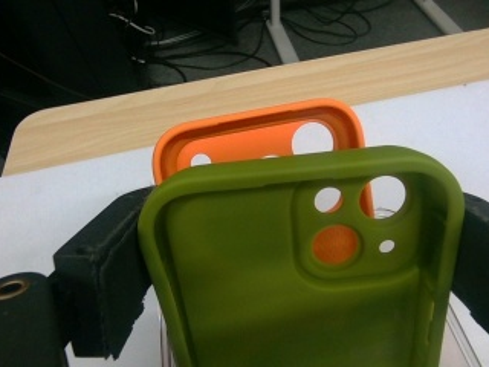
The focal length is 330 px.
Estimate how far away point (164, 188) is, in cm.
7.3
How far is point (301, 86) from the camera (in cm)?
32.5
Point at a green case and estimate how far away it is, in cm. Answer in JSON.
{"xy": [269, 303], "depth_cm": 9.1}
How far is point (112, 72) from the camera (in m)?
1.13
